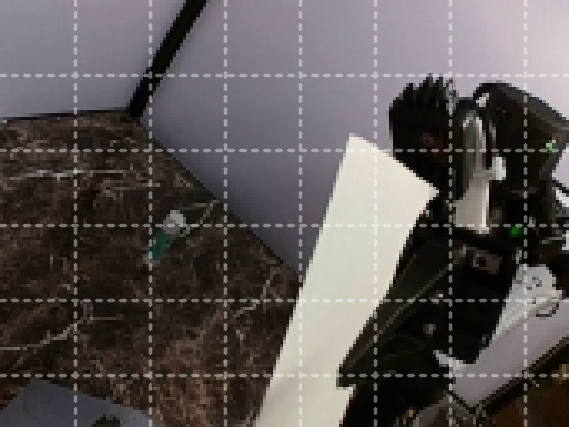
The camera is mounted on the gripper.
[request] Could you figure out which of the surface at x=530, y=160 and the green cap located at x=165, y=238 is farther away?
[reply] the green cap located at x=165, y=238
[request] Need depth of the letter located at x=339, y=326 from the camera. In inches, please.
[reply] 5.9 in
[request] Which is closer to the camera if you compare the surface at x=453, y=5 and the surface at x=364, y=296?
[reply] the surface at x=364, y=296
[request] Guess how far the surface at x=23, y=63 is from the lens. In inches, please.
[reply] 21.8 in
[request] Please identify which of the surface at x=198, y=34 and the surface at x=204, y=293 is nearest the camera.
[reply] the surface at x=204, y=293
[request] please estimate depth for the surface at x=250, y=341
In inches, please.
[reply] 22.1 in
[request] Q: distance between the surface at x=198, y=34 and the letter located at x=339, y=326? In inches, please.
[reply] 32.2 in
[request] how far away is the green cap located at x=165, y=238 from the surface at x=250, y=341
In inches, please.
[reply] 7.3 in
